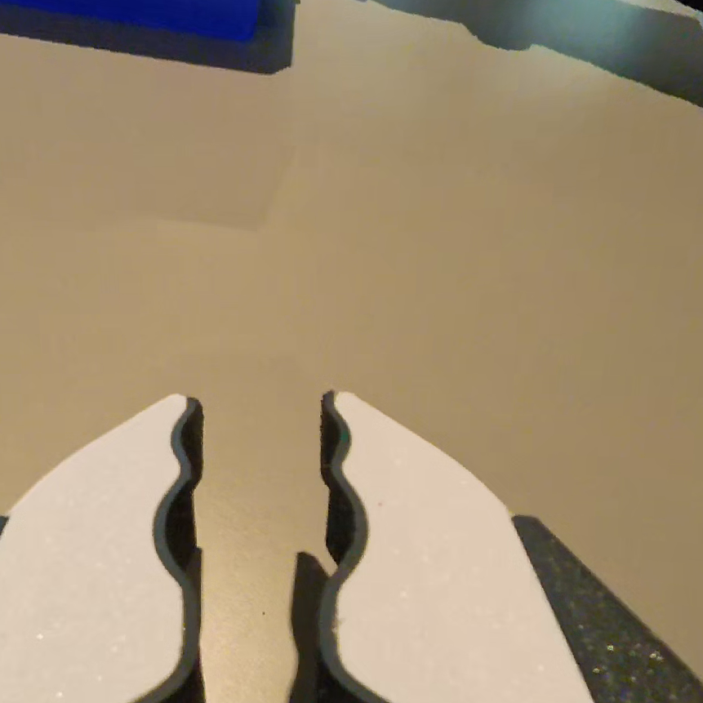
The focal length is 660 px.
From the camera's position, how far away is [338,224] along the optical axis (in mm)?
275

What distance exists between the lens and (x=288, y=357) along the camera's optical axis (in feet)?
0.733

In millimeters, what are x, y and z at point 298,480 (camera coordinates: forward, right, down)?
(192, -17, 40)

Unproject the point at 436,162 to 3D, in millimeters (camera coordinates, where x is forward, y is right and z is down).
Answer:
(318, 34, -80)

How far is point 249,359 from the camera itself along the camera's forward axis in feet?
0.718

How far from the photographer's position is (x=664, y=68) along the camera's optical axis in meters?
0.426

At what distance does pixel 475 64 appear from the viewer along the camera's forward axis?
1.262 feet

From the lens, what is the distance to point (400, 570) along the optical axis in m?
0.085

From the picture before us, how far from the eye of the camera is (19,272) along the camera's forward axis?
0.221 metres

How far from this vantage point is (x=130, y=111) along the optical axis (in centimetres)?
29.4

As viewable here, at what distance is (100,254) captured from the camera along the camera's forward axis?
0.770 feet
